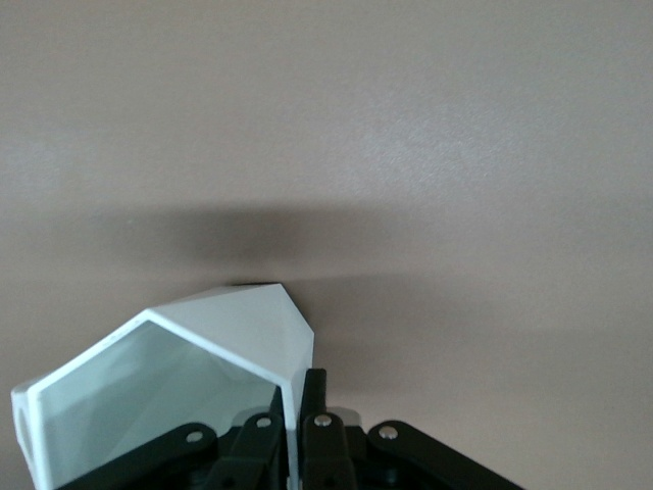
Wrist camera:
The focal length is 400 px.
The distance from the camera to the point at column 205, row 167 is 200 millimetres.
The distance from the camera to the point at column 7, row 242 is 211 millimetres.
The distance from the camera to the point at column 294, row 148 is 196 millimetres.
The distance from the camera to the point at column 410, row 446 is 103 millimetres.
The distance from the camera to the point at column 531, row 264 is 200 millimetres.
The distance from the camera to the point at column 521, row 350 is 207 millimetres.
